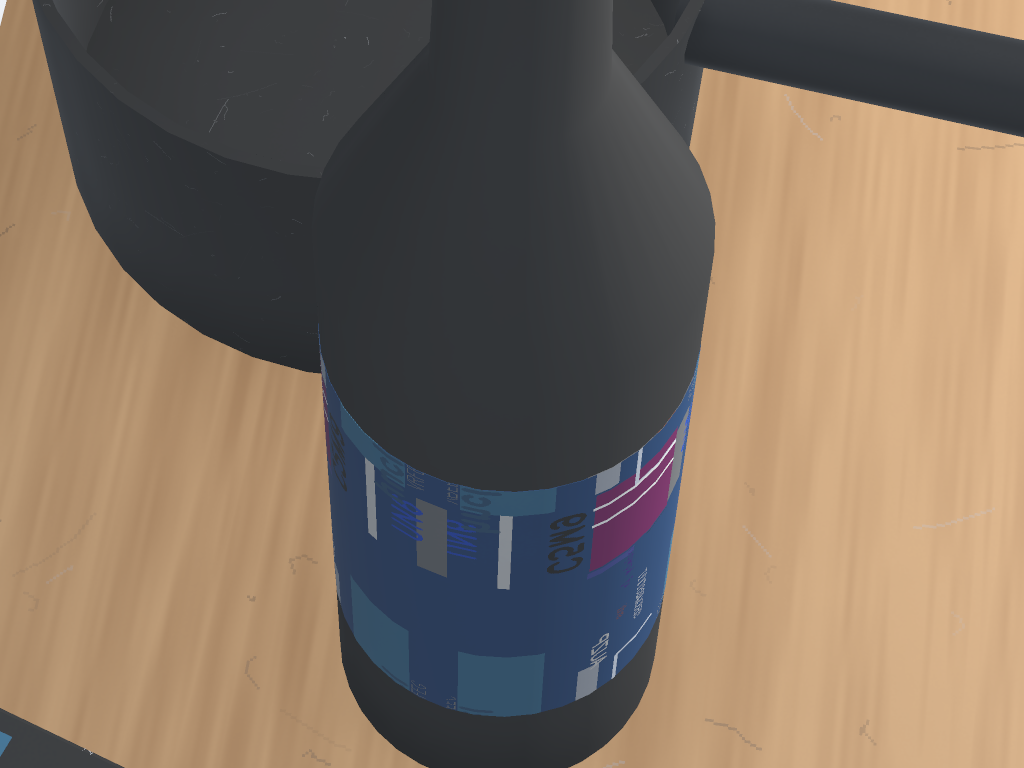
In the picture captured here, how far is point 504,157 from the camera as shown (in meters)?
0.532

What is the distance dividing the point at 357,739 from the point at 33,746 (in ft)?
0.644

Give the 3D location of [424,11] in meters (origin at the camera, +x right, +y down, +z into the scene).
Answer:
(-0.023, -0.100, 0.829)

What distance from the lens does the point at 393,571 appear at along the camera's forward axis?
0.644 meters

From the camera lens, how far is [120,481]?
30.04 inches

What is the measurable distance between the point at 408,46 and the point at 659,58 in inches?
5.03

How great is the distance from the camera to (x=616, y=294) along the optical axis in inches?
21.89

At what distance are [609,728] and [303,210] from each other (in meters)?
0.140

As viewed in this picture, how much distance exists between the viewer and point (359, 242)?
56.2 centimetres

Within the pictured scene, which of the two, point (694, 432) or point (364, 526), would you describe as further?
point (694, 432)

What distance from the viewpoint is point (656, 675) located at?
2.429 feet

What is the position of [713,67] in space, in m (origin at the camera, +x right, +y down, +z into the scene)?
(0.047, -0.074, 0.728)

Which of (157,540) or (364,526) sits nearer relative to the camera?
(364,526)

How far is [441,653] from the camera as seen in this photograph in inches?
26.26

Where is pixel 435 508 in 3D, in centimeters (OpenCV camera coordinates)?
(-1.5, 2.4, 60.8)

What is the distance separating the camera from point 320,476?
2.509ft

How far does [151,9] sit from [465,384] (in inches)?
11.67

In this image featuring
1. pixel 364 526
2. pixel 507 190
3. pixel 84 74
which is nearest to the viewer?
pixel 507 190

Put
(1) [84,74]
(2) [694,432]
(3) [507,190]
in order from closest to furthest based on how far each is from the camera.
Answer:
(3) [507,190]
(1) [84,74]
(2) [694,432]

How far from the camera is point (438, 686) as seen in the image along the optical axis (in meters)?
0.683

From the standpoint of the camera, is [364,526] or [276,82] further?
[276,82]

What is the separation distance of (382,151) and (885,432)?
0.256m

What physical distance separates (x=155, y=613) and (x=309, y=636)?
3.8 cm
